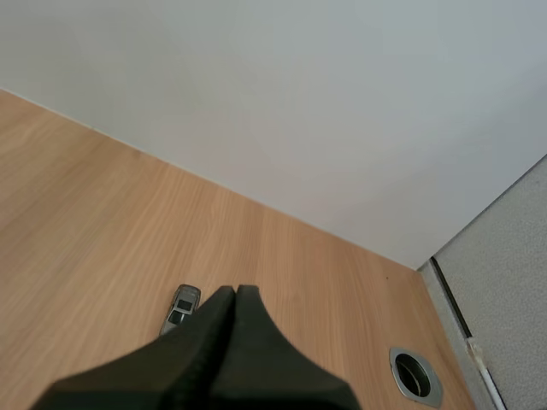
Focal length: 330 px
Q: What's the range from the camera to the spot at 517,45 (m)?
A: 0.400
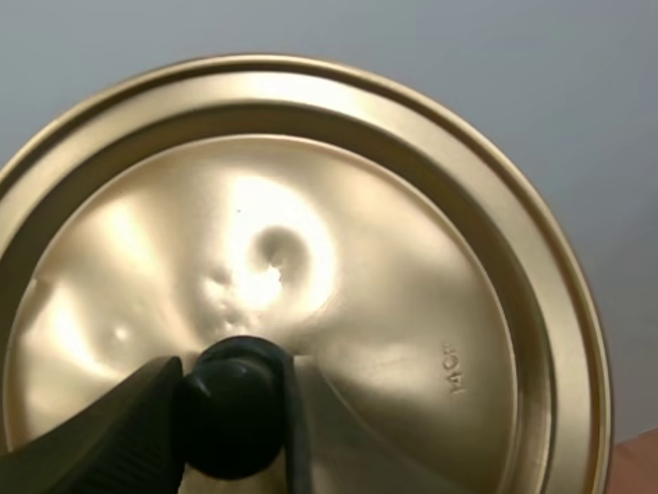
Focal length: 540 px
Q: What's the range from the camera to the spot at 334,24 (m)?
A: 0.344
